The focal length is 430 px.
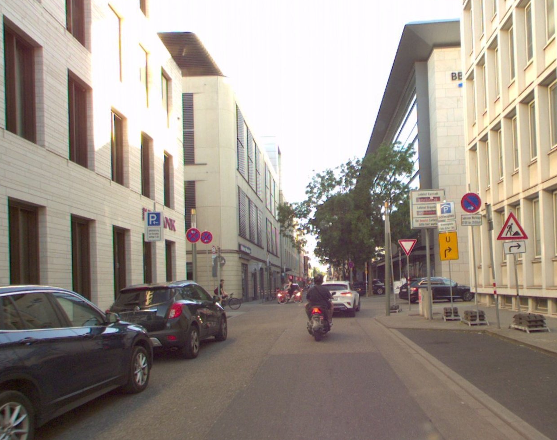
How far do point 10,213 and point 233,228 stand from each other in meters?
24.4

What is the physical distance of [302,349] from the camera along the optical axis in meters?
9.40

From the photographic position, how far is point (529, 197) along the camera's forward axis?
45.1 ft

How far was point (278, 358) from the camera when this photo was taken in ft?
27.8

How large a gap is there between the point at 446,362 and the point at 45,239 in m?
10.2

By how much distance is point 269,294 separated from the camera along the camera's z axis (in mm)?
40604

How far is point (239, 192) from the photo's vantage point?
1497 inches

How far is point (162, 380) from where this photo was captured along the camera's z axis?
710cm

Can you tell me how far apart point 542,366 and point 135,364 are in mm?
6275

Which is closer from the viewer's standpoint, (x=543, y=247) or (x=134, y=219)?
(x=543, y=247)

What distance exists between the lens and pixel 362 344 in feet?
32.0

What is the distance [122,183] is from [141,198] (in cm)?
121

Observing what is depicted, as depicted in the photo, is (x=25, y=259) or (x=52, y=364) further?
(x=25, y=259)

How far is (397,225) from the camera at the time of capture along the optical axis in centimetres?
3944

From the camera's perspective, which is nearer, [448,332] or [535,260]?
[448,332]

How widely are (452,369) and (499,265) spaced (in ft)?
36.1

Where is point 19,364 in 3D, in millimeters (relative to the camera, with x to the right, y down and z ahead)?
(-2277, 1289, 4048)

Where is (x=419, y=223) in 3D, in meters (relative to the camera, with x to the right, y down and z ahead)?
(4.67, 0.12, 13.88)

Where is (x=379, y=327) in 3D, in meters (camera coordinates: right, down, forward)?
(3.22, 3.37, 13.18)

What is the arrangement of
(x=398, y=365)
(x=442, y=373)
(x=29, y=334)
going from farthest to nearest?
(x=398, y=365) → (x=442, y=373) → (x=29, y=334)

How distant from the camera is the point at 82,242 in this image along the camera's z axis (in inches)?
562

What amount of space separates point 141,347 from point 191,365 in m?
1.97

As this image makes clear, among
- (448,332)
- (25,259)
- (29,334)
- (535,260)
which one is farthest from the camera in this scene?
(535,260)
